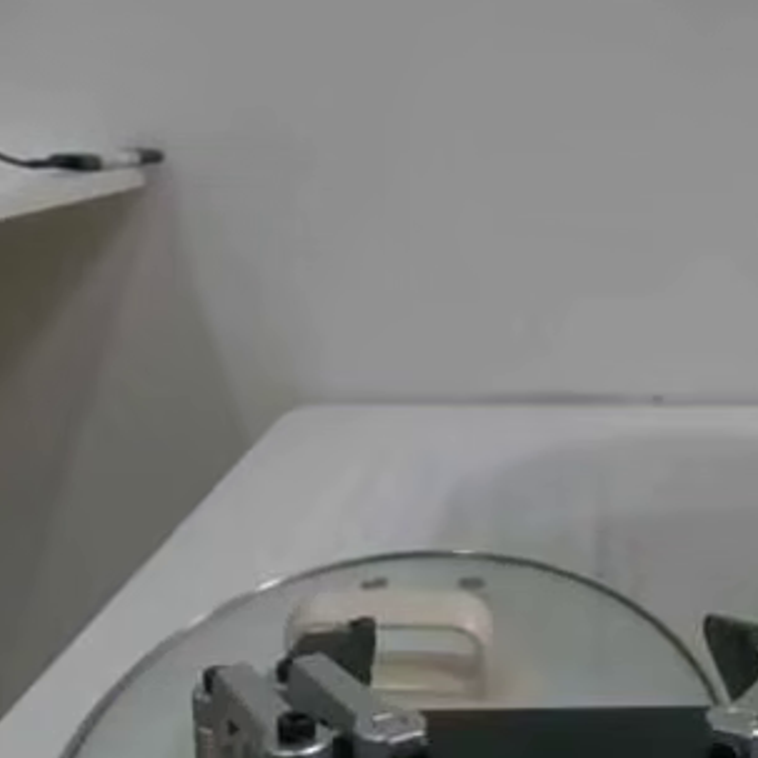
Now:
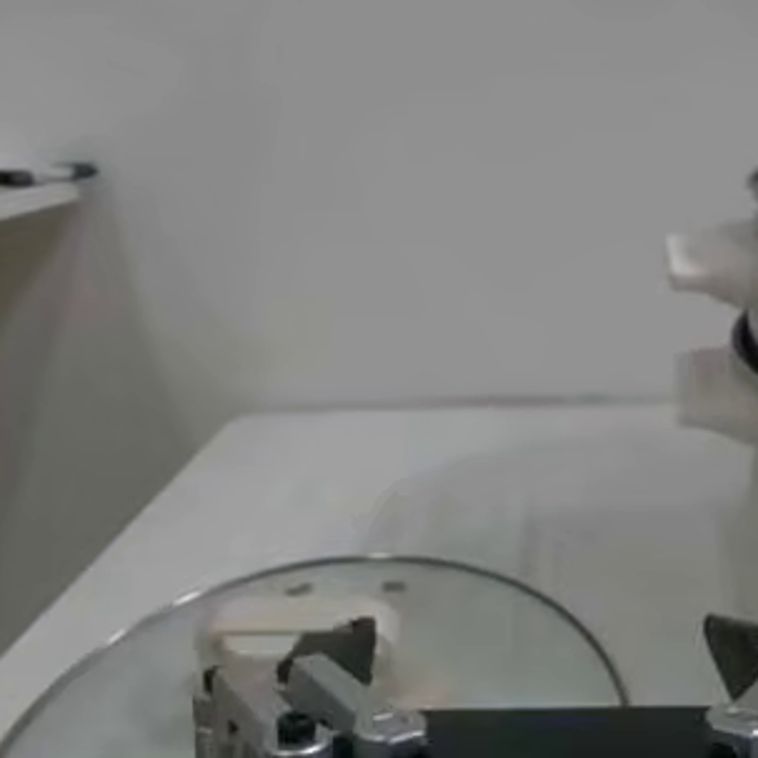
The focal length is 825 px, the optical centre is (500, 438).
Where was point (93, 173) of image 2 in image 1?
[159, 159]
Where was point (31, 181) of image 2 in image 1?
[98, 166]
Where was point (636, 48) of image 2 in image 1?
[714, 40]
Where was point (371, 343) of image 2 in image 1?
[431, 336]
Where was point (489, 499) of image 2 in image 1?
[556, 496]
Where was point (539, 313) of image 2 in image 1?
[603, 309]
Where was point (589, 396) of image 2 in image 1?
[650, 394]
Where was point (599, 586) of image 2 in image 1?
[677, 588]
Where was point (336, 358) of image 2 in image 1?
[395, 351]
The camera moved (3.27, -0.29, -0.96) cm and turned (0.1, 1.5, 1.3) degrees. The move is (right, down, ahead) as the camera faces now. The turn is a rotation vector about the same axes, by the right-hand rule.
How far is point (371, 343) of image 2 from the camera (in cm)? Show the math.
In image 1: (431, 336)
Lens distortion: small
Corrected for the turn = (431, 336) rotated by (-0.1, -1.5, -1.3) degrees = (407, 339)
Parallax in x = 407 − 371 = 36 px
Pixels from centre = 407 − 500 = -93 px
Depth = (focal length × move right − pixels from centre × move ahead) ÷ parallax = (825 × 3.27 − (-93) × (-0.96)) ÷ 36 = (2697.75 − 89.28) ÷ 36 = 2608.47 ÷ 36 = 72.5 cm
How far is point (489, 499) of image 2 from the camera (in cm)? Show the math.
In image 1: (556, 496)
Lens distortion: small
Corrected for the turn = (556, 496) rotated by (-0.1, -1.5, -1.3) degrees = (536, 496)
Parallax in x = 536 − 489 = 47 px
Pixels from centre = 536 − 500 = 36 px
Depth = (focal length × move right − pixels from centre × move ahead) ÷ parallax = (825 × 3.27 − 36 × (-0.96)) ÷ 47 = (2697.75 − (-34.56)) ÷ 47 = 2732.31 ÷ 47 = 58.1 cm
